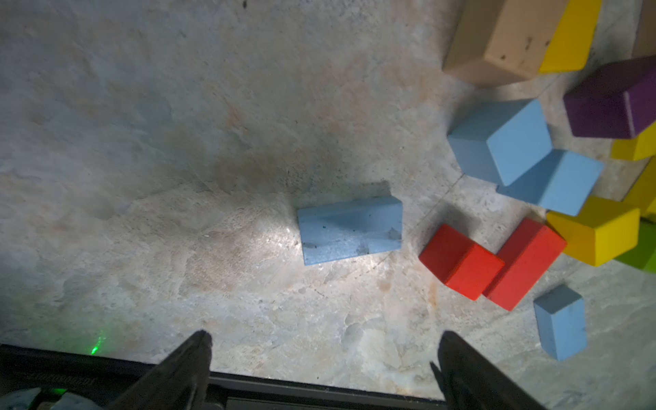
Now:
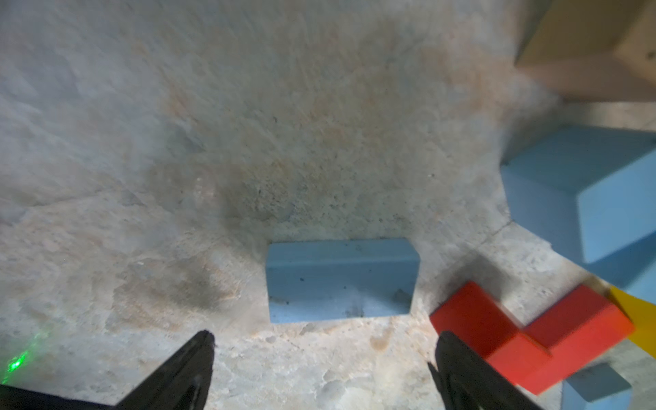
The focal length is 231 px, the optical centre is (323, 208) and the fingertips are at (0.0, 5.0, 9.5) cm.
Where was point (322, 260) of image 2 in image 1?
[336, 211]
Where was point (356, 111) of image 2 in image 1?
[347, 110]
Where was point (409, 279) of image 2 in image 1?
[397, 219]
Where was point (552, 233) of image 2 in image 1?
[483, 171]
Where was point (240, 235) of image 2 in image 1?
[276, 206]
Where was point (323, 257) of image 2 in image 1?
[336, 210]
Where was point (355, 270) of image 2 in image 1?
[359, 216]
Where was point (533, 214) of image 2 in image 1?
[469, 160]
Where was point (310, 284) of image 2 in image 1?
[330, 230]
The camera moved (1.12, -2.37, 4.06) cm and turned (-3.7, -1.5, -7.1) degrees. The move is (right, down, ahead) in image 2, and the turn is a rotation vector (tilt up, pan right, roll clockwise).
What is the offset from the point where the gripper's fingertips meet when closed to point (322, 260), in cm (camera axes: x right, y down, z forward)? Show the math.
In image 1: (336, 211)
Lens distortion: small
With the camera's turn undone = (336, 211) rotated by (3.7, 1.5, 7.1) degrees = (343, 198)
Disparity in y = 198 - 260 = -62 px
Pixels from centre = 198 - 208 = -10 px
Depth = (focal length * move down - pixels from centre * move ahead) / disparity = (231 * (-2.37) - (-10) * 4.06) / (-62) = (-547.47 - (-40.6)) / (-62) = -506.87 / (-62) = 8.2 cm
Right of the camera = (x - centre x) * depth / focal length = (322 - 323) * 8.2 / 231 = 0.0 cm
Down from the camera = (y - centre y) * depth / focal length = (260 - 208) * 8.2 / 231 = 1.8 cm
Offset = (right, down, depth) - fingertips = (0.0, 1.8, 8.2) - (0.0, 5.0, 9.5) = (0.0, -3.2, -1.3) cm
Is that point where the fingertips would close? no
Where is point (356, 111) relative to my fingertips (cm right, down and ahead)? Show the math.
In image 1: (347, 110)
Lens distortion: small, but non-square pixels can throw off triangulation
Depth: about 8.1 cm
Right of the camera: about 1.1 cm
Down from the camera: about -3.2 cm
Offset = (right, down, depth) - fingertips = (1.1, -3.2, 8.1) - (0.0, 5.0, 9.5) = (1.1, -8.2, -1.4) cm
Is that point where the fingertips would close? no
